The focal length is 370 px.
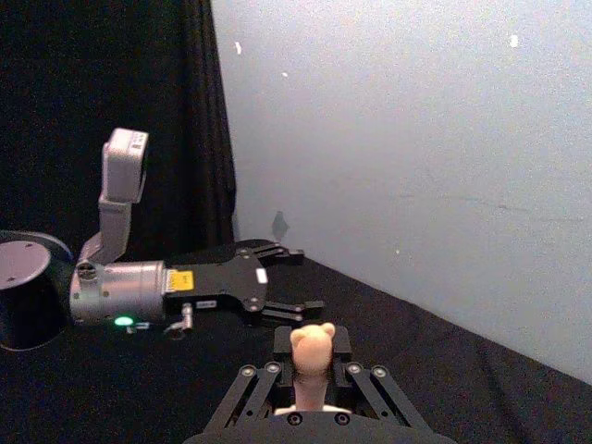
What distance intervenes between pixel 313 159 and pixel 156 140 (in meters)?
0.465

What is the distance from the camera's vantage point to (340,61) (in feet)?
1.964

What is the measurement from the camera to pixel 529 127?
0.395 m

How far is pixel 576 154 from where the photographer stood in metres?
0.366

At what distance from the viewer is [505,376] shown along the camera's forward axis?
40.2cm

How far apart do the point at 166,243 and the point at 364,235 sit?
0.613 metres

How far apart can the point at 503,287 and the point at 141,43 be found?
0.912 m

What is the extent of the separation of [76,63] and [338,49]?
1.992 ft

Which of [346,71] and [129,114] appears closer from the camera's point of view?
[346,71]

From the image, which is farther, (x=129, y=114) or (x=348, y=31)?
(x=129, y=114)

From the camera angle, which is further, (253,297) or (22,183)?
(22,183)

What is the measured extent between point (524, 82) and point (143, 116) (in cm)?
82.1

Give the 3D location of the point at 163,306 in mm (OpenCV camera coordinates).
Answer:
(-119, 77, 331)

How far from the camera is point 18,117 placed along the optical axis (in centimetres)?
78.2

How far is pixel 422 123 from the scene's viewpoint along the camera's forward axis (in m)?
0.500

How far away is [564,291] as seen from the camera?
1.303 ft

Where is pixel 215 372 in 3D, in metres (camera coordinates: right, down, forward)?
(-0.093, 0.180, 0.435)

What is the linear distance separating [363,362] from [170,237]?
0.729m

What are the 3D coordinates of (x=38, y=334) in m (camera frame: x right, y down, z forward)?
(-0.218, 0.096, 0.309)

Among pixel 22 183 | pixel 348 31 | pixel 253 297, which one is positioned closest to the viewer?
pixel 253 297

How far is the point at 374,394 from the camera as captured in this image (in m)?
0.120

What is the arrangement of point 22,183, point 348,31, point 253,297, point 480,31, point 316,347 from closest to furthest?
1. point 316,347
2. point 253,297
3. point 480,31
4. point 348,31
5. point 22,183

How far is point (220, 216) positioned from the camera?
1.004 metres
